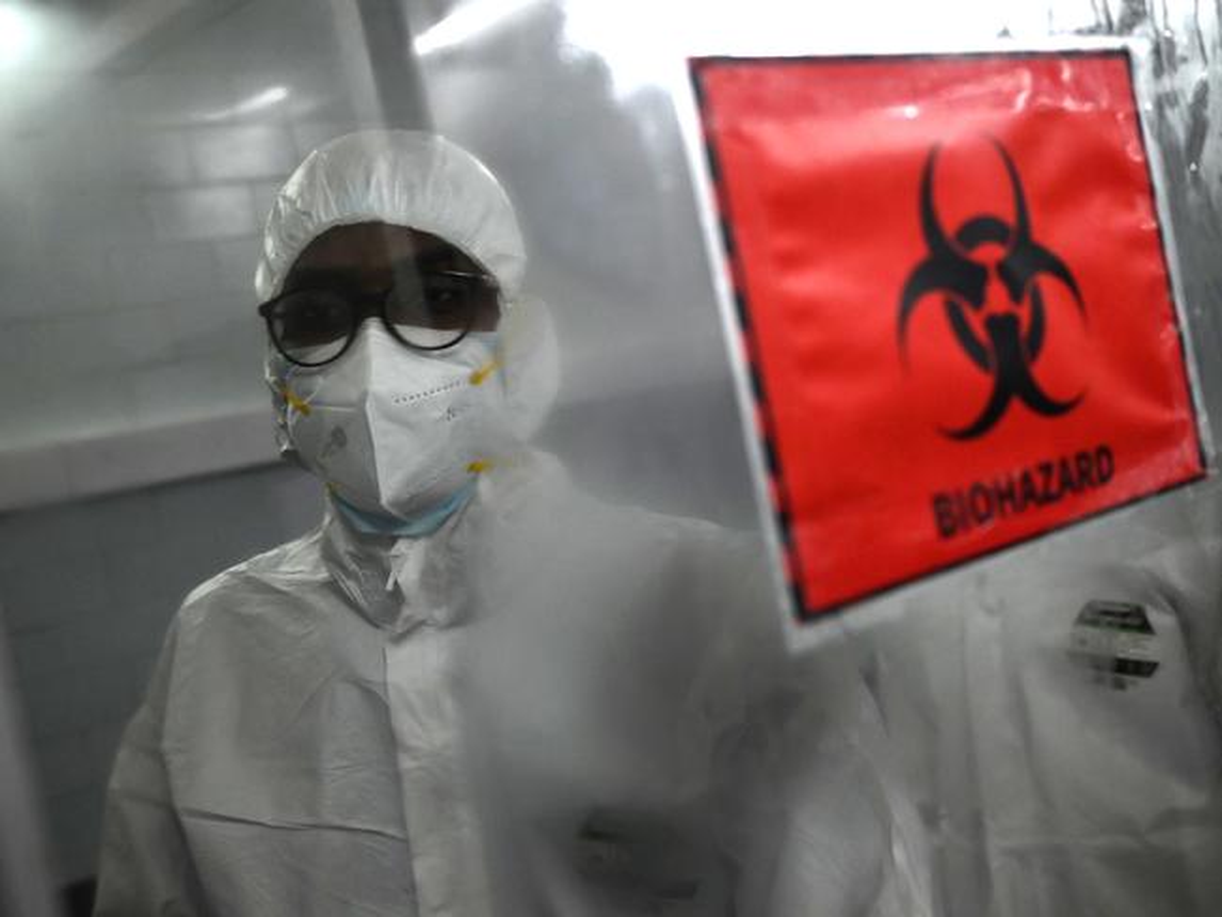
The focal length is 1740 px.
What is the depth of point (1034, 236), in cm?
97.7
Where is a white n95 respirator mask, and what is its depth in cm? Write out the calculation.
Pixel: (396, 420)
Opposite edges: (283, 424), (503, 415)
Size in pixels = √((503 - 283)² + (424 - 415)²) = 220 px
True size ≈ 12.3 cm
Distance from the camera = focal length · true size / size in pixels = 1740 · 12.3 / 220 = 97.3 cm
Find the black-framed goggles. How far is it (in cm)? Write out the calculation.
Pixel: (394, 305)
Opposite edges: (268, 328), (499, 300)
Size in pixels = √((499 - 268)² + (328 - 300)²) = 233 px
True size ≈ 13.0 cm
Distance from the camera = focal length · true size / size in pixels = 1740 · 13.0 / 233 = 97.1 cm
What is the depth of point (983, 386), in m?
0.947
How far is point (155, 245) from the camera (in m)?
0.909
